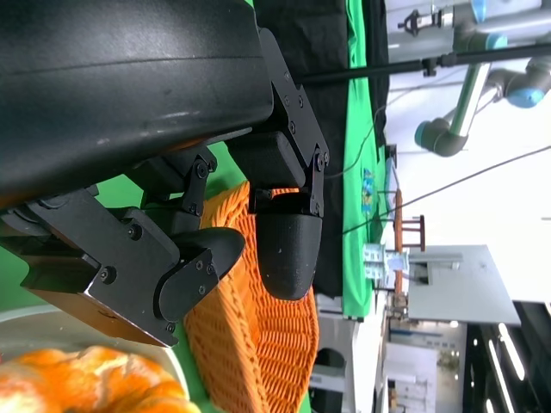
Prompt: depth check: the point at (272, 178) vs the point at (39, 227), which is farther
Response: The point at (272, 178)

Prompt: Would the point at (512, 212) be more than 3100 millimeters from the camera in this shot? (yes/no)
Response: No

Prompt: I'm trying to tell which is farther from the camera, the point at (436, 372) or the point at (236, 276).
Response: The point at (436, 372)

